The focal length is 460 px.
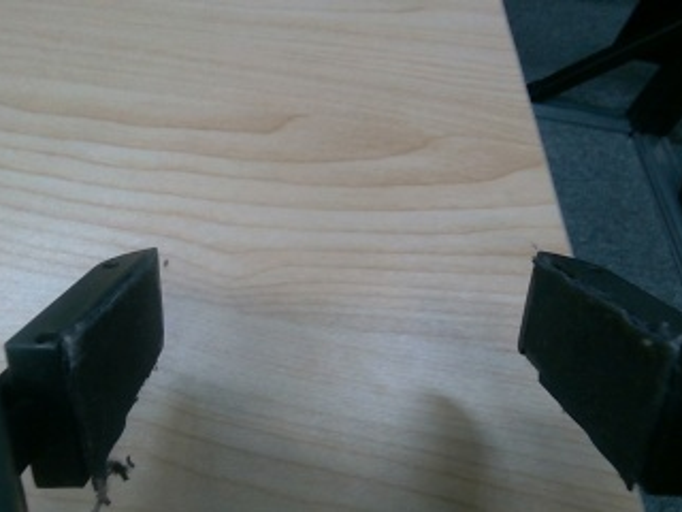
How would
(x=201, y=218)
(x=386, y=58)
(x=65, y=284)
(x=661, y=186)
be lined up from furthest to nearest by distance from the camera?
(x=661, y=186) → (x=386, y=58) → (x=201, y=218) → (x=65, y=284)

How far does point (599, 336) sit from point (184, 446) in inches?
3.36

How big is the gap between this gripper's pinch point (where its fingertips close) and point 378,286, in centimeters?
2.6

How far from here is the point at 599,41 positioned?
141.3 cm

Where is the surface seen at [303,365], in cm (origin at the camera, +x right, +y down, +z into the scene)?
(-1.0, 2.8, 11.8)

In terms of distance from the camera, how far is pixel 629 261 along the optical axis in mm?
1019

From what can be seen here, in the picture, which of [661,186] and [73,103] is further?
[661,186]

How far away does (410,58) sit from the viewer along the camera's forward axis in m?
0.21

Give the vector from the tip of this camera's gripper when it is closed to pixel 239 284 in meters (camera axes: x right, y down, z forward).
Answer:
(-0.026, 0.002, 0.015)

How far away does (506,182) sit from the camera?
172 mm

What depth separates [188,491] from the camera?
0.10m

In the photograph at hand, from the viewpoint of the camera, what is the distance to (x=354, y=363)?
0.395ft

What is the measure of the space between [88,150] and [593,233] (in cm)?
109.8

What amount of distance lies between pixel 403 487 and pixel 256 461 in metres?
0.03

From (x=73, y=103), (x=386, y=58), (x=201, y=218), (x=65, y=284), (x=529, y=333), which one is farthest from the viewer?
(x=386, y=58)

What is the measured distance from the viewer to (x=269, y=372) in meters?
0.12

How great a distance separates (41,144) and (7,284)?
5.7 centimetres

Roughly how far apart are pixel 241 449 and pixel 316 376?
0.082ft

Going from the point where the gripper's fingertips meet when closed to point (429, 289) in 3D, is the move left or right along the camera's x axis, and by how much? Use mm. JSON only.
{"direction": "right", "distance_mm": 28}

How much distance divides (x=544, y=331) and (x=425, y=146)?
10.1 centimetres

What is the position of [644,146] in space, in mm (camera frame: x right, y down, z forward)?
(767, -279, 1252)

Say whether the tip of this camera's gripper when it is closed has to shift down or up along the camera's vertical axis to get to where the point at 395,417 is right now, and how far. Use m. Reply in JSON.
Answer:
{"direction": "down", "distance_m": 0.033}

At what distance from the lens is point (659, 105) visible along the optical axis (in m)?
1.18

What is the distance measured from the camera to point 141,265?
83 mm

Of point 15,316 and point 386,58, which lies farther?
point 386,58

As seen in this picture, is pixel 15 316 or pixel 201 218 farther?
pixel 201 218

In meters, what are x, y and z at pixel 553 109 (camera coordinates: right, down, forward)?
(0.565, -0.393, 1.301)
